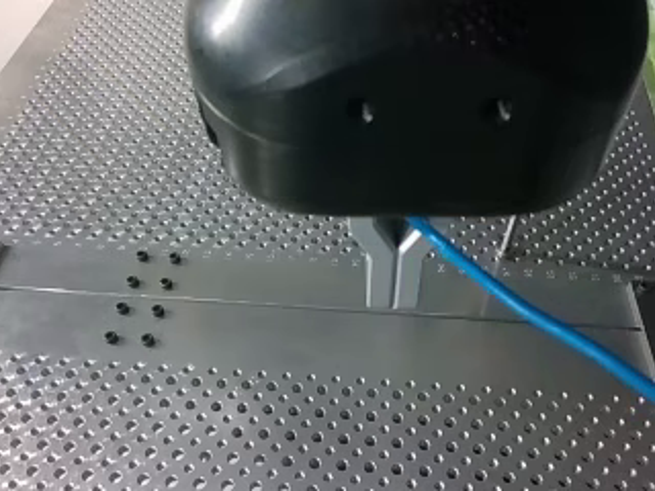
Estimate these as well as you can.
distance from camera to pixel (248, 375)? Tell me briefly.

Around 49.8 centimeters.

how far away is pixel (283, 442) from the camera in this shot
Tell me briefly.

Looks like 46.0 centimeters.

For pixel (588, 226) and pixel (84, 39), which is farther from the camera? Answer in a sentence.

My answer is pixel (84, 39).

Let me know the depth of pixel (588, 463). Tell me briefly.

44.6 centimeters from the camera.

